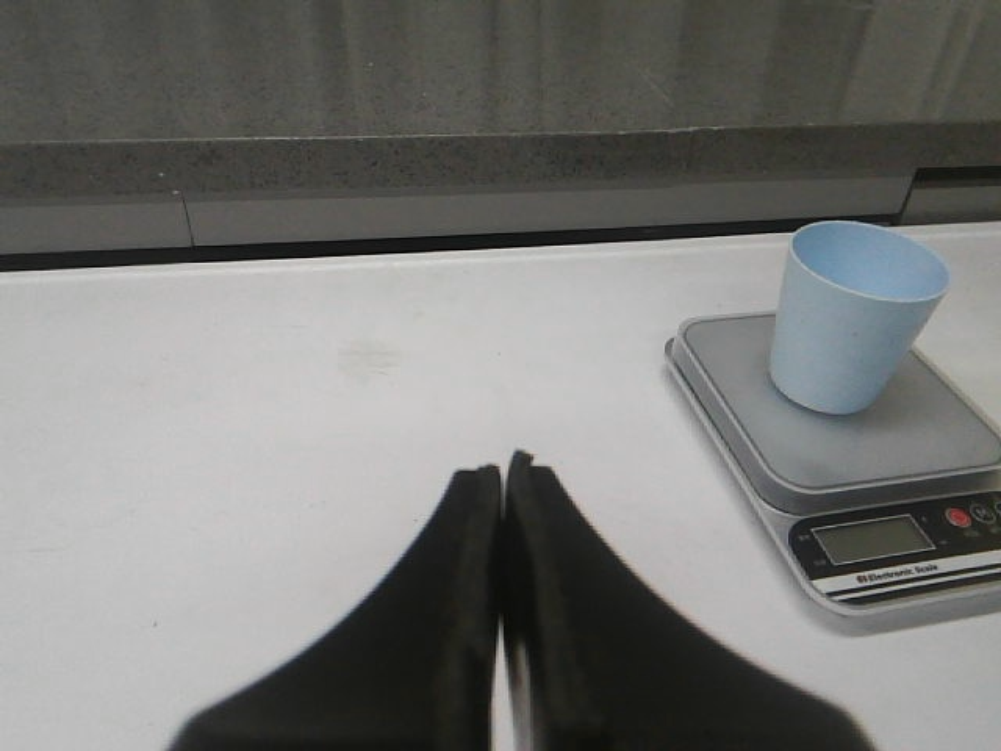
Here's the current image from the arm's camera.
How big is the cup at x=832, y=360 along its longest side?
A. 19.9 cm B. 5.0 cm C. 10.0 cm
C
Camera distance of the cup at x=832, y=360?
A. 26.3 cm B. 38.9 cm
B
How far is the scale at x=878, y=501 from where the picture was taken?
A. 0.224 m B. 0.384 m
B
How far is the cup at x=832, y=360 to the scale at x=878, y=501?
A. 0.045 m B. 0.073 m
B
